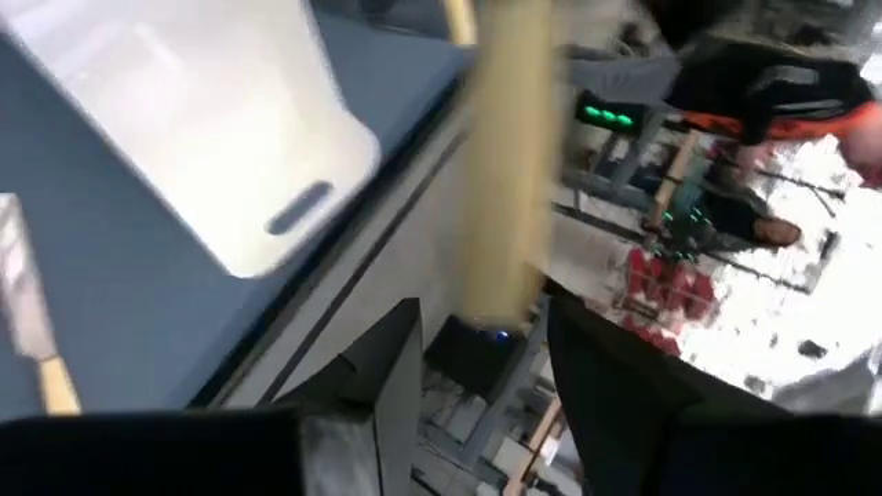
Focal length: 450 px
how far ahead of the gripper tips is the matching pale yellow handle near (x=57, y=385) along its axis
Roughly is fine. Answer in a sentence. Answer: The matching pale yellow handle near (x=57, y=385) is 14cm ahead.
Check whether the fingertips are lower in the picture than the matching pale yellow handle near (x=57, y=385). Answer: No.
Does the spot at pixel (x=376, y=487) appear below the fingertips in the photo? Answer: Yes.
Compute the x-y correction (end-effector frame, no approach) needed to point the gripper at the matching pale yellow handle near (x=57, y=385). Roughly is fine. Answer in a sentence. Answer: Move the gripper 26cm left and 13cm down.
